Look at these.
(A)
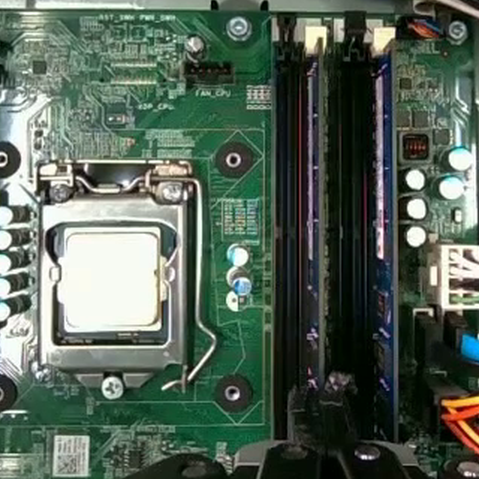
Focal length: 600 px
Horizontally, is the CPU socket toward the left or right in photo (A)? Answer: Left
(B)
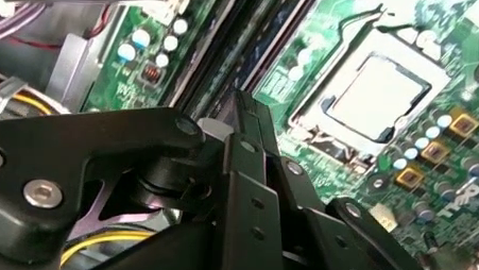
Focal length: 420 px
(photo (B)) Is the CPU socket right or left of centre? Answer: Right
